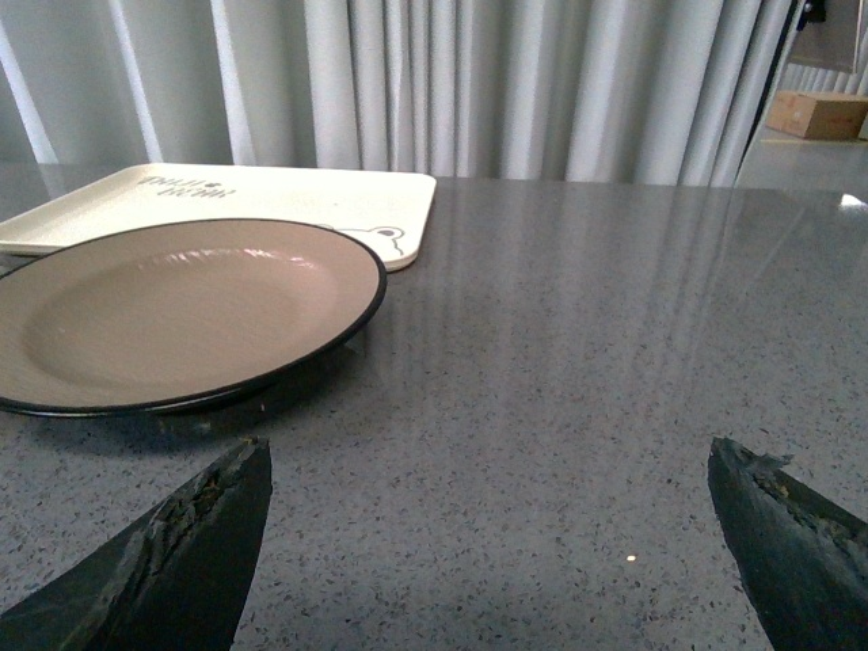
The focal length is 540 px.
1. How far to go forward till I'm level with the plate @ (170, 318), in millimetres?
It's 216mm.
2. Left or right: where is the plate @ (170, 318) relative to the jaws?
The answer is left.
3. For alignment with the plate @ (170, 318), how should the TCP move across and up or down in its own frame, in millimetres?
It's 172mm left and 89mm down in the gripper's frame.
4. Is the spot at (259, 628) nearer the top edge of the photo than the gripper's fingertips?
No.
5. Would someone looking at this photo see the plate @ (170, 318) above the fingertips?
Yes.
